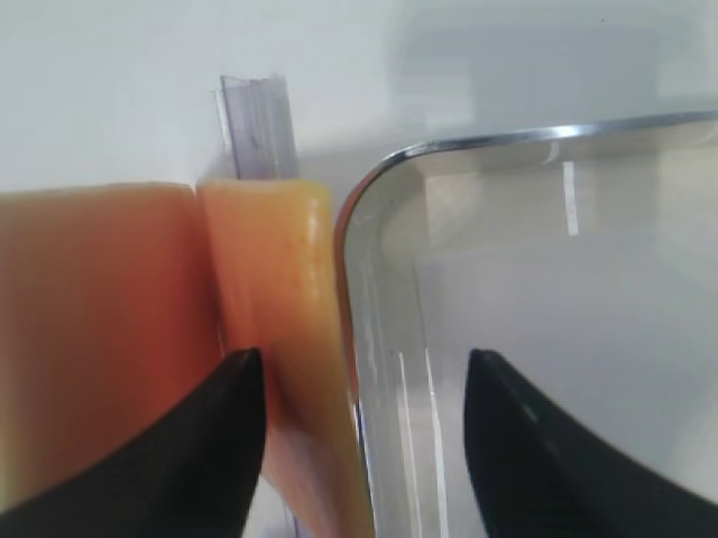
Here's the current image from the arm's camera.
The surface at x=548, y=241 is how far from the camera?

6.7in

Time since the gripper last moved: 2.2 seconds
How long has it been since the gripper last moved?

It has been 2.2 seconds since the gripper last moved.

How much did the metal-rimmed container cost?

Can't tell from the photo.

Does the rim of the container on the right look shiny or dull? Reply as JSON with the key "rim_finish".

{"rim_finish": "shiny"}

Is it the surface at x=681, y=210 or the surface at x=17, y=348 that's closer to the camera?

the surface at x=17, y=348

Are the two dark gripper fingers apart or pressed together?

The two dark gripper fingers are apart, with a gap between them.

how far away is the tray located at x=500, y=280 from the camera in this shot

6.8in

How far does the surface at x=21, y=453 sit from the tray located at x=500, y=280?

5.2in

